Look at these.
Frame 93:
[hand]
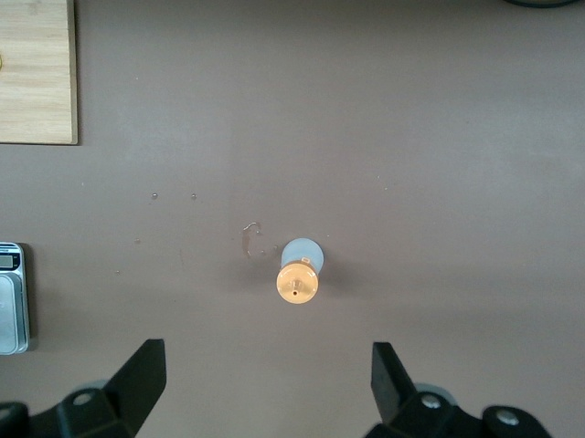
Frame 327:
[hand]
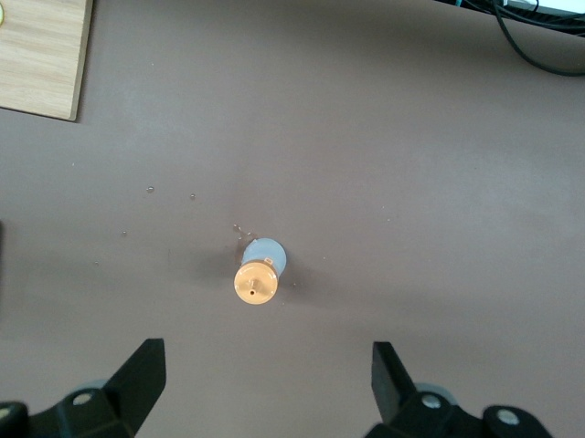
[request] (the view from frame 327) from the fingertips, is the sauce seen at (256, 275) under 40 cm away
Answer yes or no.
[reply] yes
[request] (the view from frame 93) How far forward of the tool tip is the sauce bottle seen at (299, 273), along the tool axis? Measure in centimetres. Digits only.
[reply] 28.1
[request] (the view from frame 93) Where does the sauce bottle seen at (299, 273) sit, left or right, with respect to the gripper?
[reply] right
